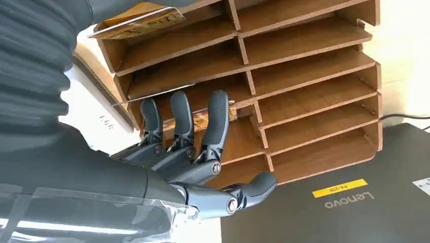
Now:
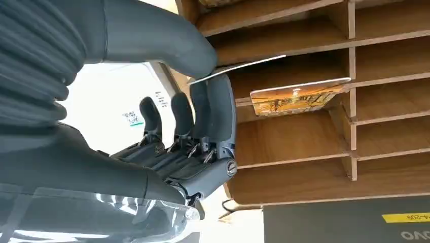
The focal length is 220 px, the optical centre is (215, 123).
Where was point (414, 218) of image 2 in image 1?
[334, 190]
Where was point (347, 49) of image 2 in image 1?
[245, 72]
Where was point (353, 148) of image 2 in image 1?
[265, 147]
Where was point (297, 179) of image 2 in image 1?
[231, 178]
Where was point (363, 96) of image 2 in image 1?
[269, 104]
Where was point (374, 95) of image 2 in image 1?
[277, 102]
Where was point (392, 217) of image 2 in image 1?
[319, 193]
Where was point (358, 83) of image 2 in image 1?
[258, 96]
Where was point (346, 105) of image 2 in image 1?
[255, 114]
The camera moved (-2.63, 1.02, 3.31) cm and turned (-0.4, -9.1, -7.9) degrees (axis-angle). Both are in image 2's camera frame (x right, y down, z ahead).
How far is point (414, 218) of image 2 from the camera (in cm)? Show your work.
Same point in image 1: (334, 190)
Lens distortion: small
Corrected for the turn = (334, 190) rotated by (0.4, 9.1, 7.9) degrees = (371, 215)
Parallax in x = 371 − 414 = -43 px
Pixels from centre = 371 − 215 = 156 px
Depth = (focal length × move right − pixels from centre × move ahead) / parallax = (220 × (-2.63) − 156 × 3.31) / (-43) = (-578.6 − 516.36) / (-43) = -1094.96 / (-43) = 25.5 cm
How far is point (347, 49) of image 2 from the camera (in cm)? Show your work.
Same point in image 1: (245, 72)
Lens distortion: small
Corrected for the turn = (245, 72) rotated by (0.4, 9.1, 7.9) degrees = (289, 76)
Parallax in x = 289 − 347 = -58 px
Pixels from centre = 289 − 215 = 74 px
Depth = (focal length × move right − pixels from centre × move ahead) / parallax = (220 × (-2.63) − 74 × 3.31) / (-58) = (-578.6 − 244.94) / (-58) = -823.54 / (-58) = 14.2 cm
